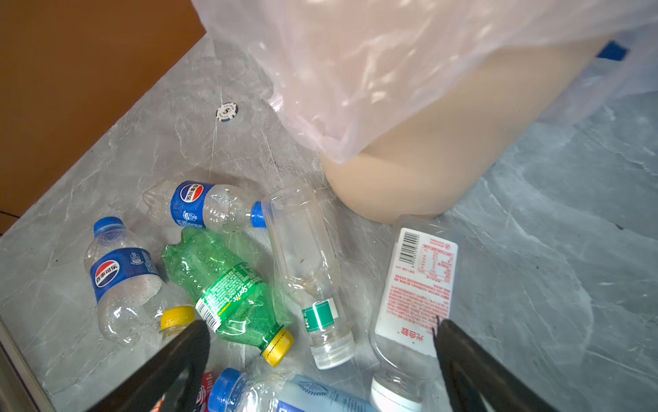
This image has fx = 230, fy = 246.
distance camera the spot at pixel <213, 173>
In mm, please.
Around 357mm.
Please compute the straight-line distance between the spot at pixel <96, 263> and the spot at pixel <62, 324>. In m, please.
roughly 0.123m
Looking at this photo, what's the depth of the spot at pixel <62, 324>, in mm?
That's 296mm.
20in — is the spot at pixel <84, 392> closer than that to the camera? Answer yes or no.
yes
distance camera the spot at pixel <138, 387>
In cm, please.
6.2cm.
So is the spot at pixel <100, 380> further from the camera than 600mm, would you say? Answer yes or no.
no
